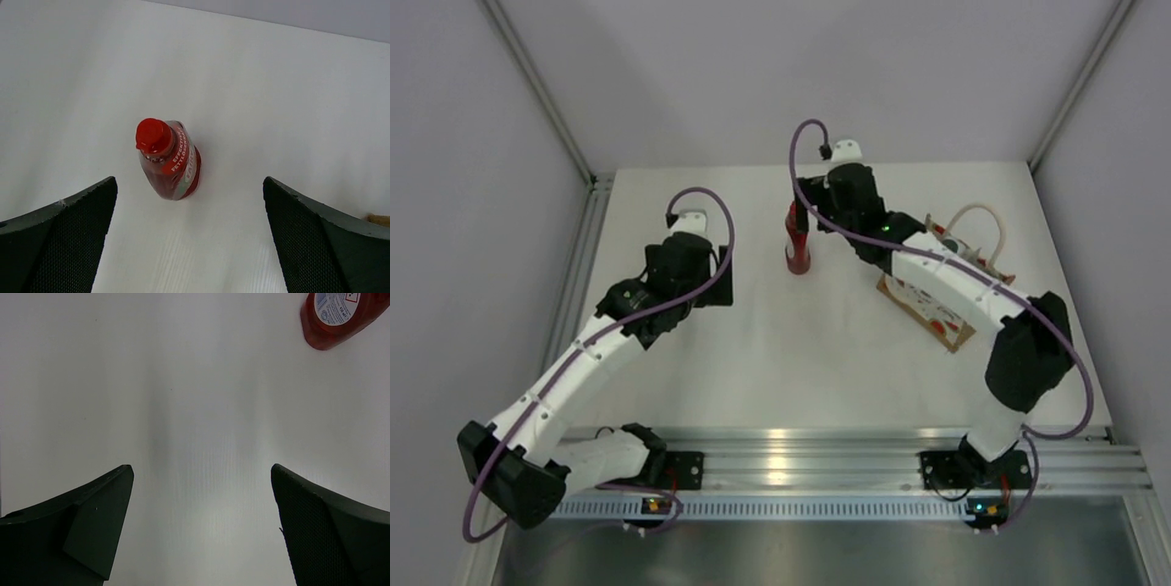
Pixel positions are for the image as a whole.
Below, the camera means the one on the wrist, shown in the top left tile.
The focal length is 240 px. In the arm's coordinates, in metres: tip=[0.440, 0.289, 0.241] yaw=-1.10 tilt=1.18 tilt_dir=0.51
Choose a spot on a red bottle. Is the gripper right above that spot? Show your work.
Red bottle: pixel (171, 161)
Going straight down, the gripper lands at: (203, 206)
Gap right in the picture ~ -0.021 m
Gap up in the picture ~ 0.027 m
Picture right, in the arm's axes = (cos(yaw), sin(yaw)) = (cos(-1.10), sin(-1.10)) = (0.454, -0.891)
Picture up, in the arm's axes = (-sin(yaw), cos(yaw)) = (0.891, 0.454)
Move = gap right * picture right + gap up * picture up = -0.021 * (0.454, -0.891) + 0.027 * (0.891, 0.454) = (0.015, 0.031) m
Target = tip + move = (0.440, 0.289) + (0.015, 0.031) = (0.455, 0.320) m
Distance to move = sqrt(0.015**2 + 0.031**2) = 0.034 m
Lined up (within 0.02 m)? 0.034 >= 0.02, so no
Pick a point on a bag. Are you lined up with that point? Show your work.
Bag: pixel (378, 218)
Going straight down, the gripper lands at: (203, 206)
Gap right in the picture ~ 0.231 m
Gap up in the picture ~ -0.018 m
Picture right, in the arm's axes = (cos(yaw), sin(yaw)) = (cos(-1.10), sin(-1.10)) = (0.454, -0.891)
Picture up, in the arm's axes = (-sin(yaw), cos(yaw)) = (0.891, 0.454)
Move = gap right * picture right + gap up * picture up = 0.231 * (0.454, -0.891) + (-0.018) * (0.891, 0.454) = (0.089, -0.214) m
Target = tip + move = (0.440, 0.289) + (0.089, -0.214) = (0.529, 0.075) m
Distance to move = sqrt(0.089**2 + (-0.214)**2) = 0.232 m
Lined up (within 0.02 m)? 0.232 >= 0.02, so no
